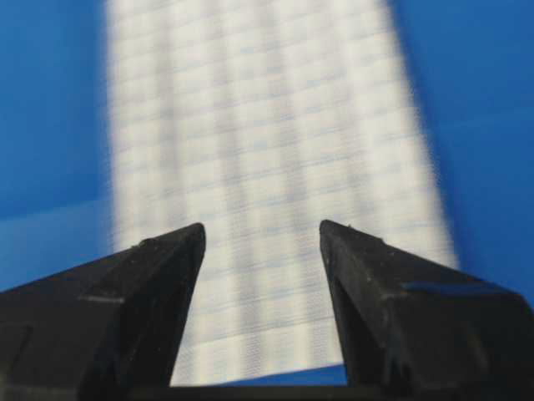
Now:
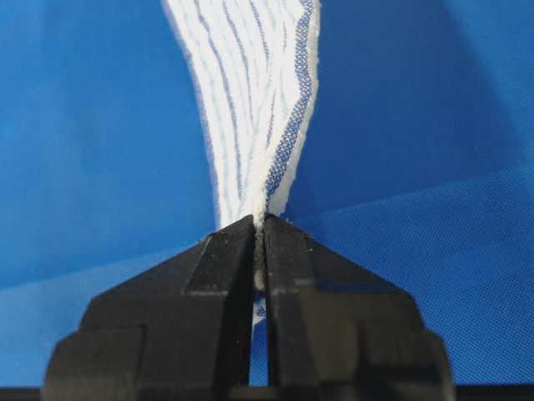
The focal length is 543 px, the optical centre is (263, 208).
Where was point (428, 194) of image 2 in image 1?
[513, 113]
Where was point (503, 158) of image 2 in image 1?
out of view
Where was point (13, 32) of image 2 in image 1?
out of view
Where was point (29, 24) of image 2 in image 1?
out of view
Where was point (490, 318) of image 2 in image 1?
out of view
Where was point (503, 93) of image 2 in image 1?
out of view
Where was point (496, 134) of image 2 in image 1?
out of view
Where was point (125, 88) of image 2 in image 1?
out of view
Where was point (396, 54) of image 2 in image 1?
out of view
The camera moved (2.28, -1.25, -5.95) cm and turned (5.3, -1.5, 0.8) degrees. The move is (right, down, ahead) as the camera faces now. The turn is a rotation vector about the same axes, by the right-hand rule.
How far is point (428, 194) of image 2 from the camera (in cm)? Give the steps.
In image 1: (513, 113)
Lens distortion: small
With the camera's turn undone = (513, 113) rotated by (-5.3, 1.5, -0.8) degrees = (526, 160)
Disparity in x = 526 − 428 = 98 px
Pixels from centre = 526 − 263 = 263 px
Depth = (focal length × move right − pixels from centre × move ahead) / disparity = (543 × 2.28 − 263 × (-5.95)) / 98 = (1238.04 − (-1564.85)) / 98 = 2802.89 / 98 = 28.6 cm
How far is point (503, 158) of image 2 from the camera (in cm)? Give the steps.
In image 1: out of view, so can't triangulate
Estimated depth ≈ 28.5 cm
